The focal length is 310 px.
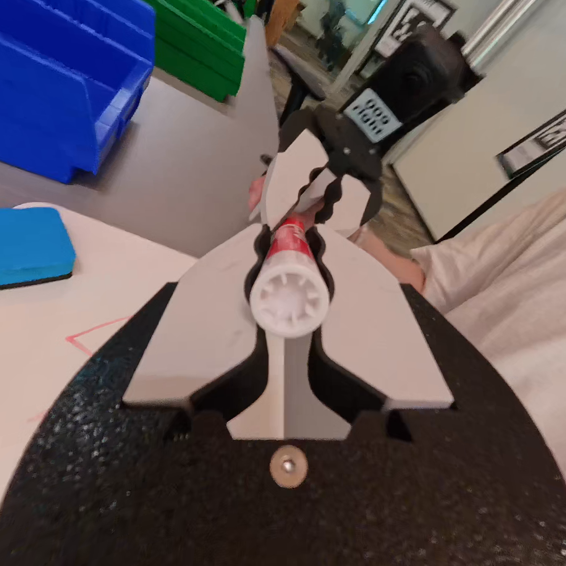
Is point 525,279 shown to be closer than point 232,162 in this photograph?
Yes

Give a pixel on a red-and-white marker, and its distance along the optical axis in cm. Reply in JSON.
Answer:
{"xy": [288, 299], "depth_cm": 7.3}

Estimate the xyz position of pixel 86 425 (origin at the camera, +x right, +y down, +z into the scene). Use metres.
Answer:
(-0.037, 0.027, 0.062)

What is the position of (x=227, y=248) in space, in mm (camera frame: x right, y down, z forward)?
(-19, -13, 109)

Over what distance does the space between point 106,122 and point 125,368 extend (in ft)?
0.863

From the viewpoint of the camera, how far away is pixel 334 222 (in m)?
0.184

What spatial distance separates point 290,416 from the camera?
254mm

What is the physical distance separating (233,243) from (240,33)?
78.3 centimetres

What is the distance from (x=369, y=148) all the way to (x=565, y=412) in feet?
0.808

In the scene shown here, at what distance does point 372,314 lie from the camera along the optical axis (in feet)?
0.274

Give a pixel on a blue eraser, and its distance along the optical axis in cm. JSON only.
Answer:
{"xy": [13, 248], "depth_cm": 19.0}

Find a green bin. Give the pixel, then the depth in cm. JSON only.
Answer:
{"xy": [182, 35], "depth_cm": 50.2}

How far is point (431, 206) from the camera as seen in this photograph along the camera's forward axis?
3.115 metres

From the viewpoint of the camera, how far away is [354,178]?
0.226 meters

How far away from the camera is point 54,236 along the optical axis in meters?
0.207

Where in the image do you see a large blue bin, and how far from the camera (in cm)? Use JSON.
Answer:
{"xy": [23, 55], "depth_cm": 17.3}

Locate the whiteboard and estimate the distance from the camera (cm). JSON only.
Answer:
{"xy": [4, 345], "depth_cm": 18.1}

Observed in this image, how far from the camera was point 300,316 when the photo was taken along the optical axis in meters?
0.073

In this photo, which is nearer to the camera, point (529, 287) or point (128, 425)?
point (128, 425)

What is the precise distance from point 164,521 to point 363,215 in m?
0.194

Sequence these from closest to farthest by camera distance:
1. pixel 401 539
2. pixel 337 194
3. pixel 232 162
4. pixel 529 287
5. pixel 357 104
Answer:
pixel 401 539
pixel 337 194
pixel 357 104
pixel 529 287
pixel 232 162

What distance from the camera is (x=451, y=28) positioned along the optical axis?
2976 mm
